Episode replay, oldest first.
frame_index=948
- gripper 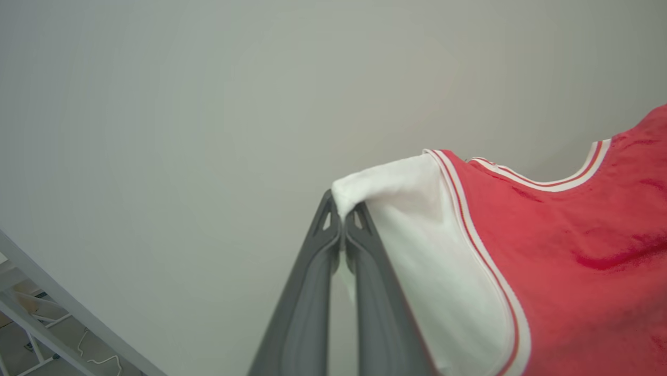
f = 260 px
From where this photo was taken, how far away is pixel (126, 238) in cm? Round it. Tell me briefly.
The distance between the lens and pixel (126, 238) is 38 cm.

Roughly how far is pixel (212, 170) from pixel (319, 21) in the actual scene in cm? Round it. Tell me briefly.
The estimated distance from pixel (319, 21) to pixel (212, 170) is 24 cm.

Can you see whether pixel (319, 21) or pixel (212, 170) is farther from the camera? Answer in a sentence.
Of pixel (319, 21) and pixel (212, 170), the more distant from the viewpoint is pixel (212, 170).

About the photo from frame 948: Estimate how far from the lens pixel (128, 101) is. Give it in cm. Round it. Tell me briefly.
Along the camera's viewing axis, pixel (128, 101) is 32 cm out.

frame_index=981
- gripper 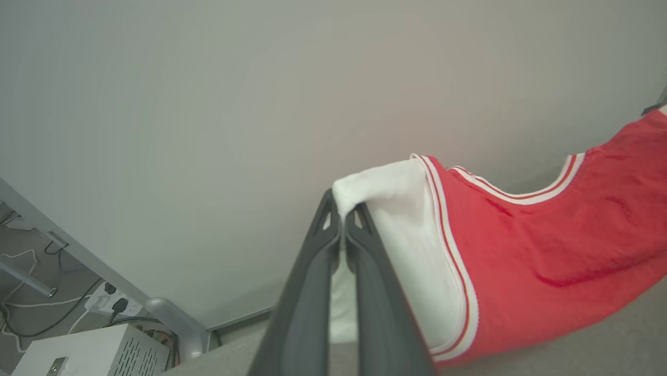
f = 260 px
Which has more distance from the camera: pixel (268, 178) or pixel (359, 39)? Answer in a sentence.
In terms of distance to the camera, between pixel (359, 39) and pixel (268, 178) the larger belongs to pixel (268, 178).

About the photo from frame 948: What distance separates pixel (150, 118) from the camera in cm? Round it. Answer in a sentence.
Seen from the camera, pixel (150, 118) lies at a depth of 33 cm.

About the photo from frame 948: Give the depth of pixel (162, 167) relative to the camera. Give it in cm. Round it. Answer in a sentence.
Relative to the camera, pixel (162, 167) sits at a depth of 35 cm.

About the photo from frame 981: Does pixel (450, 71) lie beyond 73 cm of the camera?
no

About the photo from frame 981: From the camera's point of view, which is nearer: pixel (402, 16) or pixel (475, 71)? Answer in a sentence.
Of pixel (402, 16) and pixel (475, 71), the lower depth value goes to pixel (402, 16).

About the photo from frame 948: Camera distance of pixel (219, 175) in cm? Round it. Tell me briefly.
The range from the camera to pixel (219, 175) is 36 cm.

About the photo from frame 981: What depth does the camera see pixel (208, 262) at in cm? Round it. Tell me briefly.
The depth of pixel (208, 262) is 44 cm.

